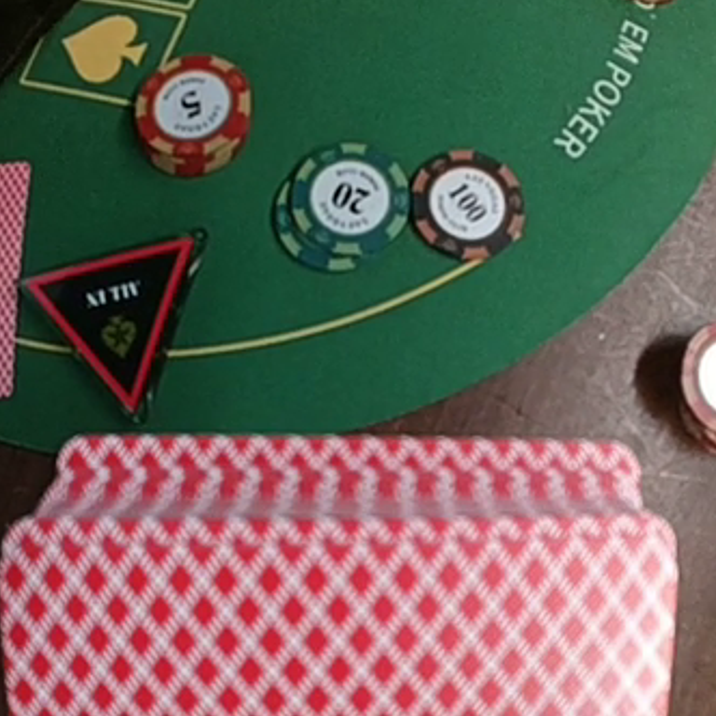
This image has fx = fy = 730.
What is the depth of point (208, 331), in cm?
24.0
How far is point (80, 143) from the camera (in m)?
0.238
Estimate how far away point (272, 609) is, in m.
0.061
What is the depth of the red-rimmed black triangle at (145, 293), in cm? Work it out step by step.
Real size ~ 5.3 cm
Edges: (75, 353), (197, 250)
Size in pixels = sqrt((197 - 75)**2 + (353 - 250)**2) = 160 px
Depth = focal length * real size / size in pixels = 730 * 5.3 / 160 = 24.2 cm
